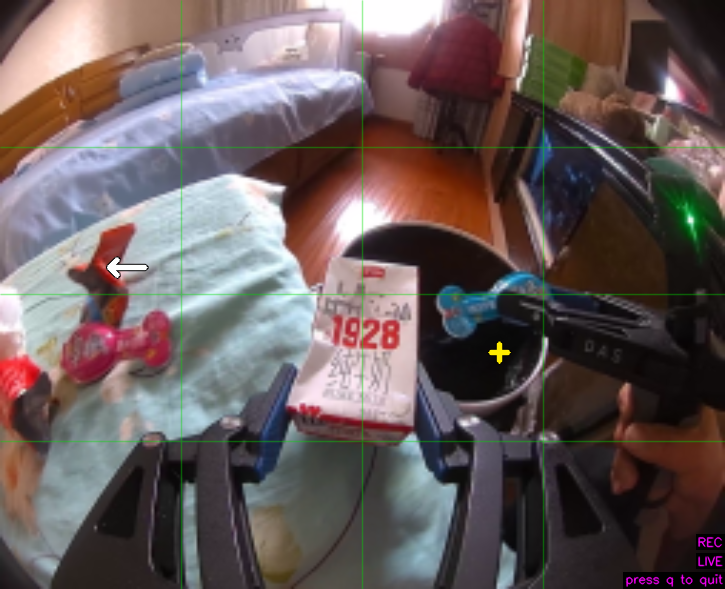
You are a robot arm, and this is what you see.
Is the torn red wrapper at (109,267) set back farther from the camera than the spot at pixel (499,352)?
no
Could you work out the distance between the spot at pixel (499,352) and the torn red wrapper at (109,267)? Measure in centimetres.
36
